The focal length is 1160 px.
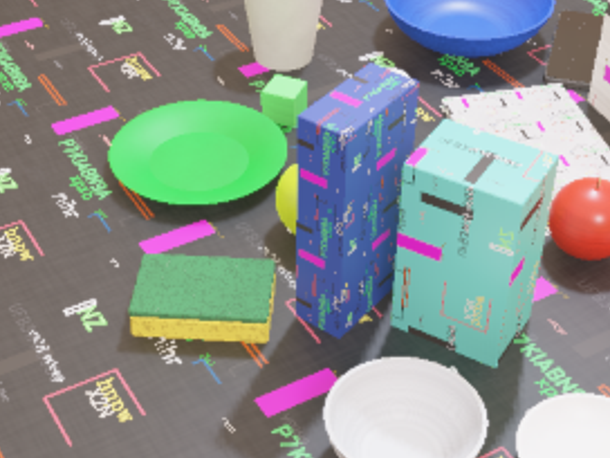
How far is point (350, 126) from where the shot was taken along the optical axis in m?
0.759

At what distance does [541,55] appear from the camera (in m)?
1.185

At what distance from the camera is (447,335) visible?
2.797ft

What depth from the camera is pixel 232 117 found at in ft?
3.519

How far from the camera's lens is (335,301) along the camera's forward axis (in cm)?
84.7

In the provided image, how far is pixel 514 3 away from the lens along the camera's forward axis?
4.036 ft

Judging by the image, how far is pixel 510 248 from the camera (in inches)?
30.48

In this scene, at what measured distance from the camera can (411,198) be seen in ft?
2.613
